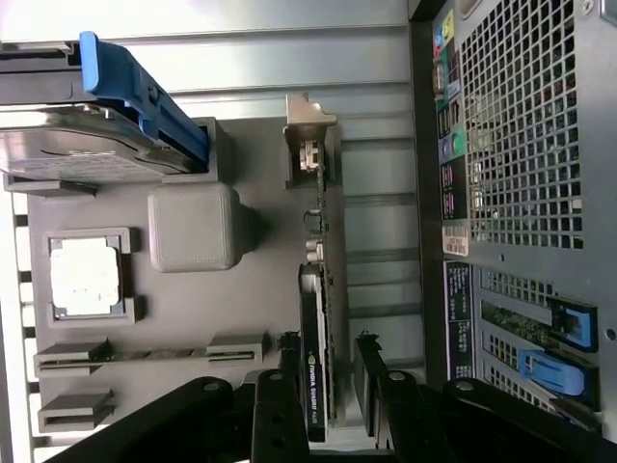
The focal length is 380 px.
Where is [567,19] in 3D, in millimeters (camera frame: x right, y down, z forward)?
(90, -75, 130)

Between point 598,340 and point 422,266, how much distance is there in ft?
0.436

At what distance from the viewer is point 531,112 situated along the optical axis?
0.152 m

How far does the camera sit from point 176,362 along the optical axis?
238mm

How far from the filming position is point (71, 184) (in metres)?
0.230

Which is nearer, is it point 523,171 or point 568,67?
point 568,67

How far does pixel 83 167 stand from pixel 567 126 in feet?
0.681

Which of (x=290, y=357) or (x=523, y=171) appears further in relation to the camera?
(x=523, y=171)

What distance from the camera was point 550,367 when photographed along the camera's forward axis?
0.464 ft

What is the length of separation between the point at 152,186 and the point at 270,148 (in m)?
0.084

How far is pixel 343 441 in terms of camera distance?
271 millimetres

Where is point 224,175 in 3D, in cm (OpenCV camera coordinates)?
(-5.2, -3.8, 23.5)

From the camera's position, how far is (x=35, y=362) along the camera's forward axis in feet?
0.776

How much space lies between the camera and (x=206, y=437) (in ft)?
0.308

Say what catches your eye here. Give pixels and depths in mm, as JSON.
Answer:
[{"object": "gpu", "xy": [320, 290], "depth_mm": 188}, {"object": "hard drive", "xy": [77, 146], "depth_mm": 143}]

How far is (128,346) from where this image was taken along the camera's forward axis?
0.260 meters

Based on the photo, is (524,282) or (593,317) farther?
(524,282)

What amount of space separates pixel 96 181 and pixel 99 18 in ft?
0.402
